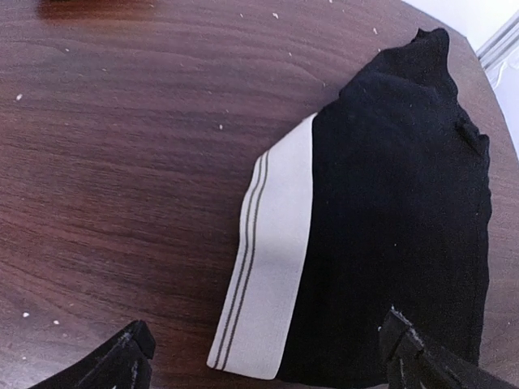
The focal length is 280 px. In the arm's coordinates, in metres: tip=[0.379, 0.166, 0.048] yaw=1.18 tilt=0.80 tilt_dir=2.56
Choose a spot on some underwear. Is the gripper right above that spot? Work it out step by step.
Underwear: at (396, 186)
Spot straight below the gripper: (254, 329)
Error right in the picture ≈ 0.085 m
Error up in the picture ≈ 0.075 m
Picture right, in the arm's axes = (cos(yaw), sin(yaw)) = (cos(1.18), sin(1.18)) = (0.381, 0.925)
Picture up, in the arm's axes = (-sin(yaw), cos(yaw)) = (-0.925, 0.381)
Move = error right · picture right + error up · picture up = 0.085 · (0.381, 0.925) + 0.075 · (-0.925, 0.381) = (-0.037, 0.107) m
Goal = tip + move = (0.379, 0.166) + (-0.037, 0.107) = (0.342, 0.273) m
Length of the move = √((-0.037)² + 0.107²) = 0.113 m
Lined up (within 0.02 m)? 0.113 ≥ 0.02, so no
